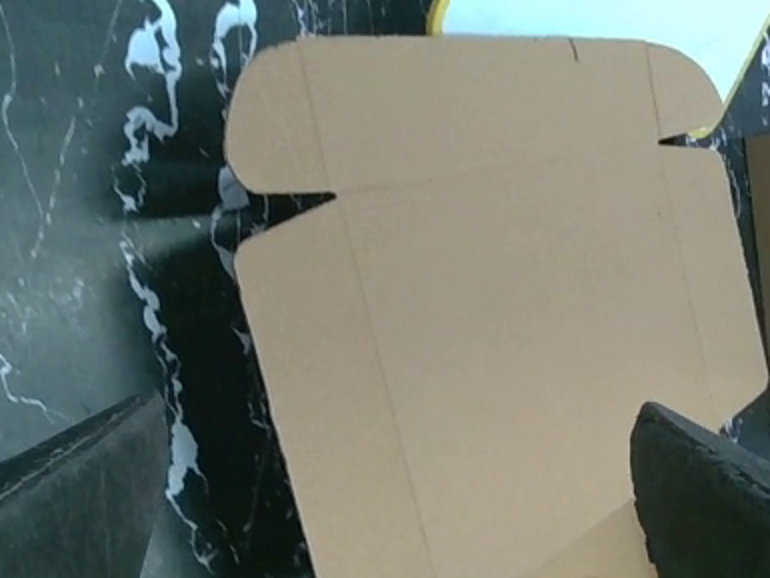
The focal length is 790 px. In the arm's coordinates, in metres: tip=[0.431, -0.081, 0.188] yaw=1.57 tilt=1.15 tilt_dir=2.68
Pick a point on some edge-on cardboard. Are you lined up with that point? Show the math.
Edge-on cardboard: at (523, 273)
Spot straight below the gripper: (53, 404)
Error right in the picture ~ 0.192 m
Error up in the picture ~ 0.060 m
Picture right, in the arm's axes = (cos(yaw), sin(yaw)) = (cos(1.57), sin(1.57)) = (0.001, 1.000)
Picture up, in the arm's axes = (-sin(yaw), cos(yaw)) = (-1.000, 0.001)
Move = error right * picture right + error up * picture up = 0.192 * (0.001, 1.000) + 0.060 * (-1.000, 0.001) = (-0.060, 0.192) m
New position = tip + move = (0.431, -0.081) + (-0.060, 0.192) = (0.371, 0.111) m
Distance to move = sqrt((-0.060)**2 + 0.192**2) = 0.201 m
Lined up (within 0.02 m)? 0.201 >= 0.02, so no
